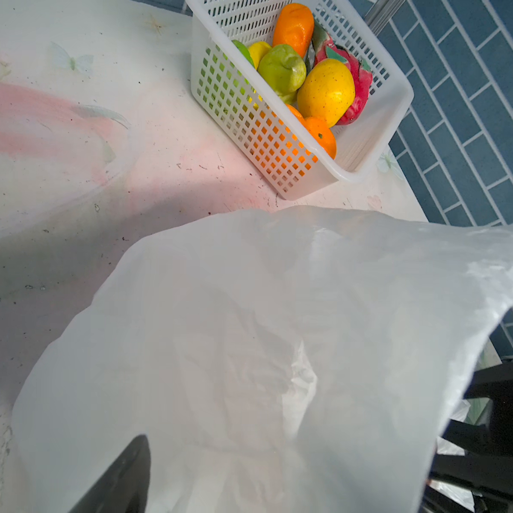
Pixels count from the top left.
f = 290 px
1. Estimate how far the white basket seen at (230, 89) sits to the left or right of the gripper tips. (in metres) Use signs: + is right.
-0.017
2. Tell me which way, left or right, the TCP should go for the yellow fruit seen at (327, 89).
right
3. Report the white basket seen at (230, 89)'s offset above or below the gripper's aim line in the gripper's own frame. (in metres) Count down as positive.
-0.116
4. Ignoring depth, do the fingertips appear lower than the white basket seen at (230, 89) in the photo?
yes
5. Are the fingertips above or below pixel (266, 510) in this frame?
above
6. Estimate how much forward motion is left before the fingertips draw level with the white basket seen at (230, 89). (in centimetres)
31.0
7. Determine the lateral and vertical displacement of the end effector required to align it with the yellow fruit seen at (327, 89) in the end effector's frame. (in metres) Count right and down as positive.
(0.106, -0.120)
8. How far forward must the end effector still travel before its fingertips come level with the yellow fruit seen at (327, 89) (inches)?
14.6
